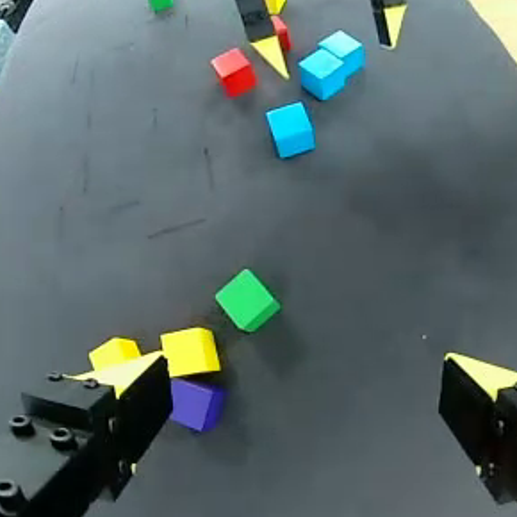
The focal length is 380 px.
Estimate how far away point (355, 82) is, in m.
0.338
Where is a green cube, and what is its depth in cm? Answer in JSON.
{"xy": [246, 302], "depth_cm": 24.6}
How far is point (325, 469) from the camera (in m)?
0.223
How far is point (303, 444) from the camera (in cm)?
23.2
